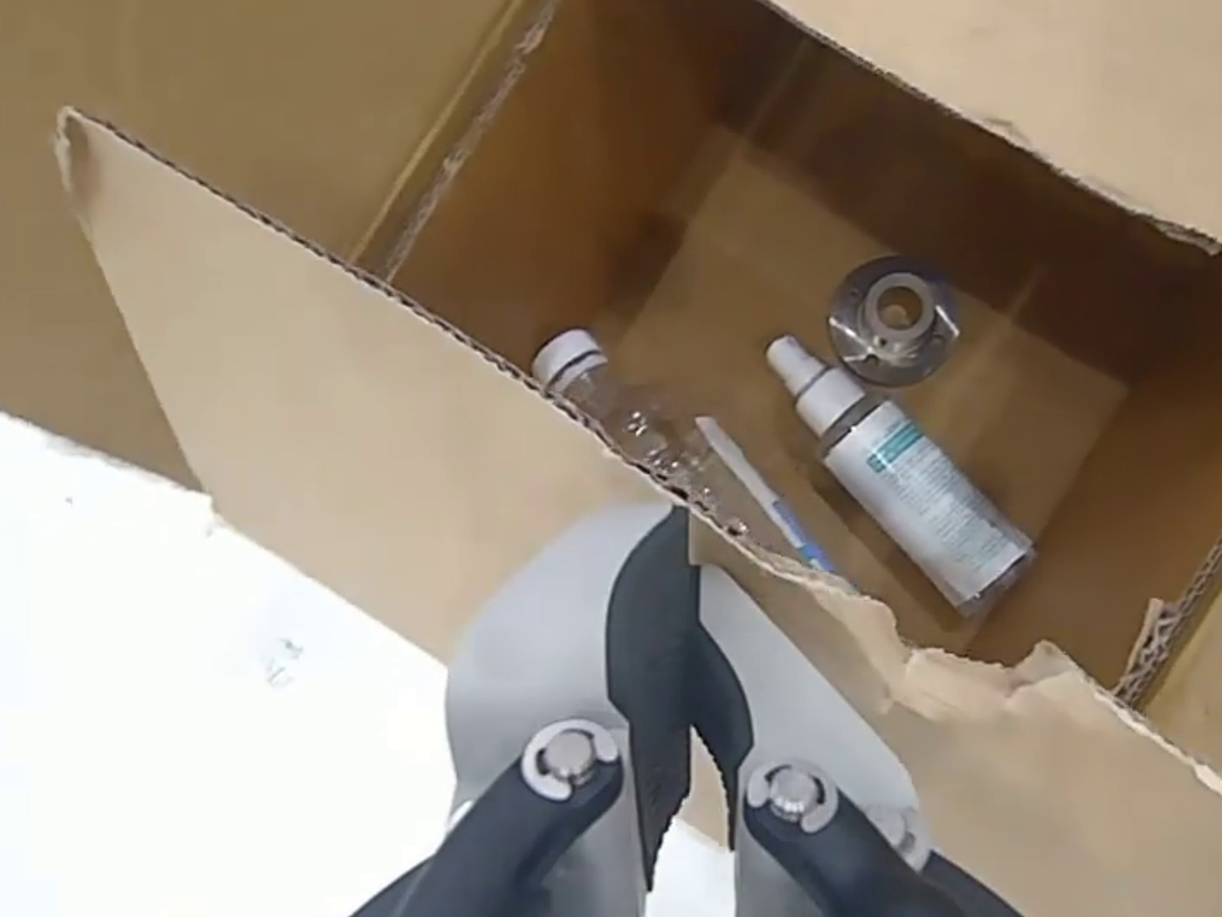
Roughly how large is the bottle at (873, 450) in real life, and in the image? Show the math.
Actual size ≈ 14.0 cm
Edge pixels: (770, 344), (1005, 586)
Size in pixels = √((1005 − 770)² + (586 − 344)²) = 337 px
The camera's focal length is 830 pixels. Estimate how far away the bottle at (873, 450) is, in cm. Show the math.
Distance = focal length × actual size ÷ size in pixels = 830 × 14.0 ÷ 337 = 34.5 cm
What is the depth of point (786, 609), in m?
0.13
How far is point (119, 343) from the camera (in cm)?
19.3
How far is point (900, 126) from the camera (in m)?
0.37
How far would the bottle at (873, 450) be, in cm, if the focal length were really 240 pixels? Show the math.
Distance = focal length × actual size ÷ size in pixels = 240 × 14.0 ÷ 337 = 10.0 cm
